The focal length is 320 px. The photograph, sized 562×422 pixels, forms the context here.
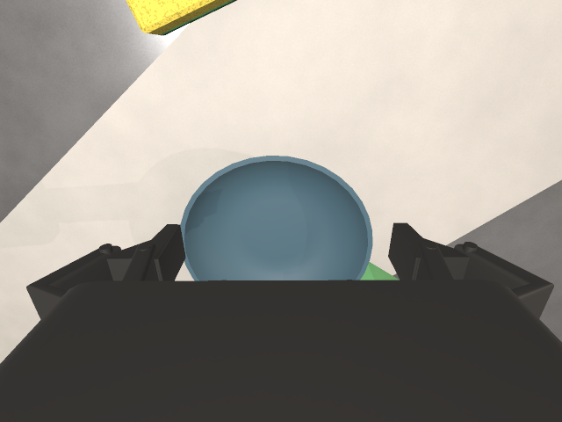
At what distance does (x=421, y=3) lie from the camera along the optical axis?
0.548 feet

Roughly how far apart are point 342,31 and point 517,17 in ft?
0.30

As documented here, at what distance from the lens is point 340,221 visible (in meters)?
0.21

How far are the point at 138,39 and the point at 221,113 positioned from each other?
60mm

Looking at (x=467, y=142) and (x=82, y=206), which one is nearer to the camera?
(x=467, y=142)

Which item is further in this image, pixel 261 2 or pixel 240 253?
pixel 240 253

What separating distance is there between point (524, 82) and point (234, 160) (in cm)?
17.8

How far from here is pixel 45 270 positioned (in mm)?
249

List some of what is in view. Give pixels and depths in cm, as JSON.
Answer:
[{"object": "bowl", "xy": [276, 224], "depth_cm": 22.2}]

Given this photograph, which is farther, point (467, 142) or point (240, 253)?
point (240, 253)

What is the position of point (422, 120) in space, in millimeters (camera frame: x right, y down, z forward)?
(86, -55, 193)

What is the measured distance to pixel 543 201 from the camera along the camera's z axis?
217 millimetres

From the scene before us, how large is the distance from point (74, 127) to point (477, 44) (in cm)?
24.4

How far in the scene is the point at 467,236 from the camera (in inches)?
9.05

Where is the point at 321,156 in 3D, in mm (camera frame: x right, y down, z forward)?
(26, -35, 204)

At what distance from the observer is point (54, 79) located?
189mm

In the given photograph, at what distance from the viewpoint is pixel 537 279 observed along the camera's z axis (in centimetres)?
10.3

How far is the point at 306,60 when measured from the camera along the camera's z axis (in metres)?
0.18
